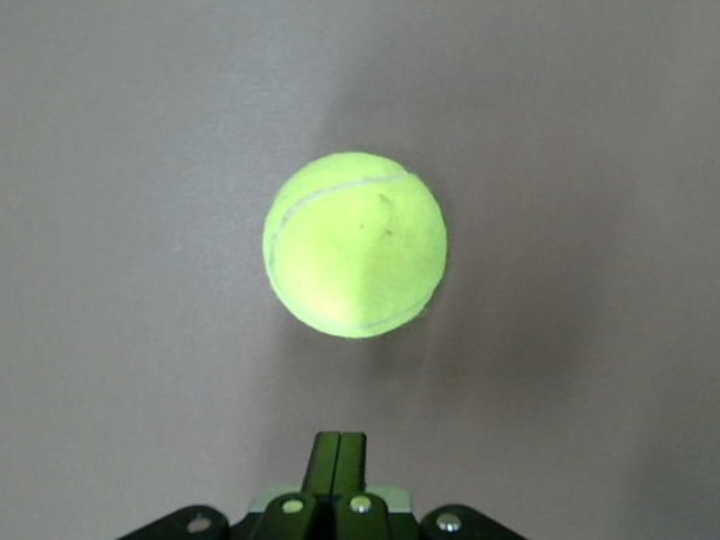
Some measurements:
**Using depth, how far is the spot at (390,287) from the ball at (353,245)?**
2.0 centimetres

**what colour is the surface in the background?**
plain grey

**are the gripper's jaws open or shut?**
the gripper's jaws are shut, with the tips pressed together.

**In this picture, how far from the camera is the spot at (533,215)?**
22.0 centimetres

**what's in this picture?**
a bright yellow-green tennis ball sits on a plain grey surface, with a dark gripper poking in at the bottom.

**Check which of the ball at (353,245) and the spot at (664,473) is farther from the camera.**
the spot at (664,473)

